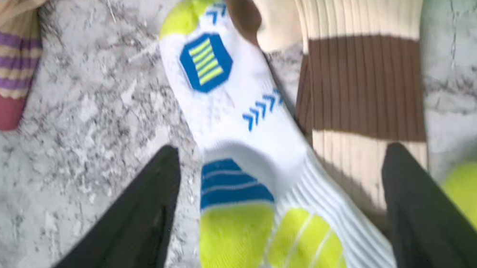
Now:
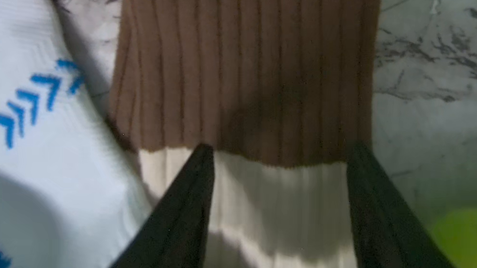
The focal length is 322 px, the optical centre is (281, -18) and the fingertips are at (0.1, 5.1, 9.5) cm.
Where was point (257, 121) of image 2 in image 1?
[366, 119]
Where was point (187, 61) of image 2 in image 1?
[334, 90]
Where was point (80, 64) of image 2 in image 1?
[280, 92]
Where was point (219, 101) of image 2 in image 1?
[348, 109]
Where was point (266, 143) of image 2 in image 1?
[371, 129]
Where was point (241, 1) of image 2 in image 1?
[357, 63]
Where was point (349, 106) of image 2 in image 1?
[410, 112]
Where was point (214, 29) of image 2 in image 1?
[345, 76]
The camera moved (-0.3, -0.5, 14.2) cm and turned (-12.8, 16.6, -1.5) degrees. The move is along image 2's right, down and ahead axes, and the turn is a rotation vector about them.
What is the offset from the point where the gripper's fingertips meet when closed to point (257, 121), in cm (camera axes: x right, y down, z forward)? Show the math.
In image 1: (366, 119)
Lens distortion: small, but non-square pixels can throw off triangulation
Depth by eye ≈ 10.2 cm
Right of the camera ≈ -0.8 cm
Down from the camera ≈ 4.1 cm
Offset = (right, down, depth) - fingertips = (-0.8, 4.1, 10.2) - (0.1, 5.1, 9.5) = (-0.9, -1.0, 0.7) cm
Between the fingers? maybe
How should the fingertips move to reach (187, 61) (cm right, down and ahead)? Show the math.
In image 1: (334, 90)
Lens distortion: small
With the camera's turn undone = (334, 90) rotated by (12.8, -16.6, 1.5) degrees = (238, 14)
Disparity in x = 238 - 187 = 51 px
Pixels from centre = 238 - 281 = -43 px
Depth = (focal length × move right - pixels from centre × move ahead) / disparity = (322 × (-0.3) - (-43) × 14.2) / 51 = (-96.6 - (-610.6)) / 51 = 514 / 51 = 10.1 cm
Right of the camera ≈ -2.9 cm
Down from the camera ≈ 2.3 cm
Offset = (right, down, depth) - fingertips = (-2.9, 2.3, 10.1) - (0.1, 5.1, 9.5) = (-3.0, -2.8, 0.6) cm
Between the fingers? no
